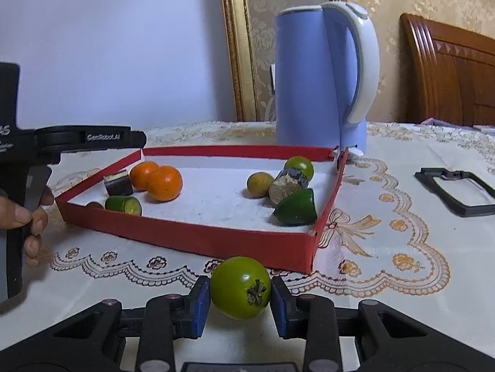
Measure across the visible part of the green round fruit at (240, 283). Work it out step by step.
Real size ≈ 3.0 cm
Endpoints: (240, 256), (240, 319)
Apparent size = 319 − 256 = 63 px
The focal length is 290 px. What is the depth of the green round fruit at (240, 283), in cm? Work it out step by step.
Distance from the camera = focal length × real size / apparent size = 290 × 3.0 / 63 = 13.8 cm
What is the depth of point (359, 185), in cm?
32.3
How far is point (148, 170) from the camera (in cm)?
36.2
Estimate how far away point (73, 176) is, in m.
0.509
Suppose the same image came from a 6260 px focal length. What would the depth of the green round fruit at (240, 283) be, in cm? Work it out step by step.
Distance from the camera = focal length × real size / apparent size = 6260 × 3.0 / 63 = 298.1 cm
